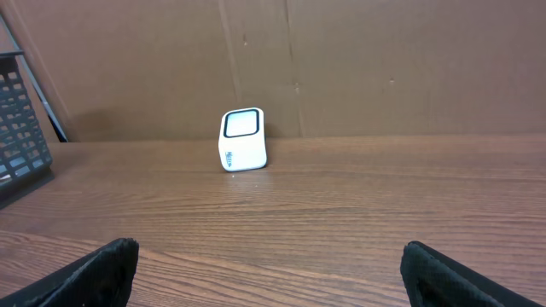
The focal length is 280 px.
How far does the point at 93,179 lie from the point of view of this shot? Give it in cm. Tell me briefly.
The distance from the camera to the point at 93,179 is 61.6 centimetres.

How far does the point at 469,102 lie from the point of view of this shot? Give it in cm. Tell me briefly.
The distance from the camera to the point at 469,102 is 51.1 centimetres.

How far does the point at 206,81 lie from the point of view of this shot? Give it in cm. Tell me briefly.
The distance from the camera to the point at 206,81 is 66.6 centimetres.

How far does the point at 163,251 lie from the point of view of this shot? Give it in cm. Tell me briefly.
The distance from the camera to the point at 163,251 is 37.2 centimetres.

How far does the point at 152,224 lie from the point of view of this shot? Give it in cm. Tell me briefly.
The distance from the camera to the point at 152,224 is 43.0 centimetres.

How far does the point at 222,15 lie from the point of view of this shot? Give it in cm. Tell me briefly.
The distance from the camera to the point at 222,15 is 58.1 centimetres.

